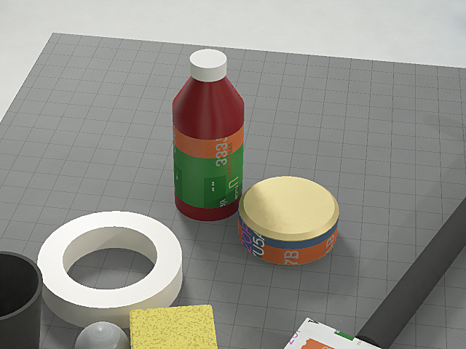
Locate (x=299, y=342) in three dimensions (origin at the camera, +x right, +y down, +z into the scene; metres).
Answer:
(0.049, 0.124, 0.736)

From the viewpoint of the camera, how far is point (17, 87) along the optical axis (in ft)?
7.52

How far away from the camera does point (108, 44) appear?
3.670 feet

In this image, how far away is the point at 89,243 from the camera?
2.745 ft

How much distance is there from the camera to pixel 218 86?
32.03 inches

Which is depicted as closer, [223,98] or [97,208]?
[223,98]

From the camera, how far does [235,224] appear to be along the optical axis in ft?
2.87

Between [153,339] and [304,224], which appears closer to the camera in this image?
[153,339]

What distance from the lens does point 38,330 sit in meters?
0.72

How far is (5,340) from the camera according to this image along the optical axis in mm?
691

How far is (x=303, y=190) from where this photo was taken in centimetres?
85.8

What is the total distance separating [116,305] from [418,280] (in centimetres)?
23.6

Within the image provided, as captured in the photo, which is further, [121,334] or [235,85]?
[235,85]

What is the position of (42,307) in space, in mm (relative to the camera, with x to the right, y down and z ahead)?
(-151, 105, 791)

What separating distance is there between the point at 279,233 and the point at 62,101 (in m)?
0.33

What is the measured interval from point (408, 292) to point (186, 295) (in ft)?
0.58

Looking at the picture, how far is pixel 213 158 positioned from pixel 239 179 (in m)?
0.05
